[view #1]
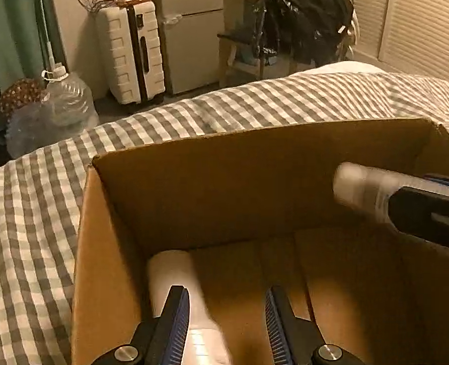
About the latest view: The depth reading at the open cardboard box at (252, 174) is 0.181 m.
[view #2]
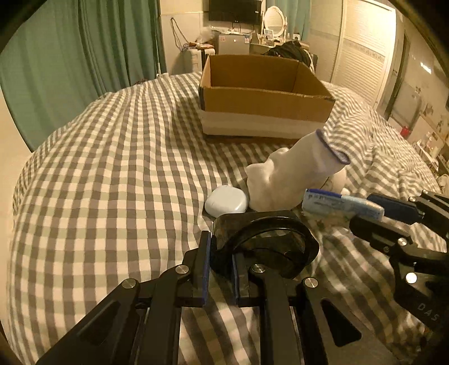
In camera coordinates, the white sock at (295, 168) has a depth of 0.167 m.
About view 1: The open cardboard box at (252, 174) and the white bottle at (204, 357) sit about 0.108 m from each other.
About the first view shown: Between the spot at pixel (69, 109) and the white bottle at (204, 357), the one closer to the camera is the white bottle at (204, 357).
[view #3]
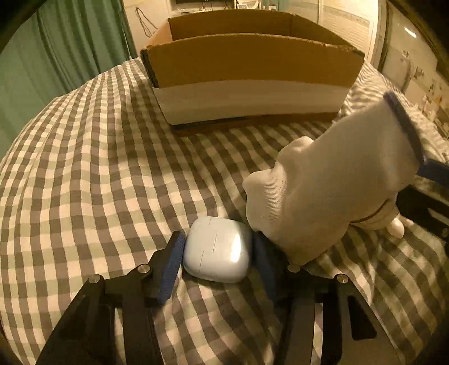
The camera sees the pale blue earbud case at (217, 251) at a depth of 0.104 m.
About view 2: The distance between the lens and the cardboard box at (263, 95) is 0.207 m.
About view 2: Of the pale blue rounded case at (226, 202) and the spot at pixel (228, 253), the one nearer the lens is the spot at pixel (228, 253).
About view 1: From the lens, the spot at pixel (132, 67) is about 1.566 m away.
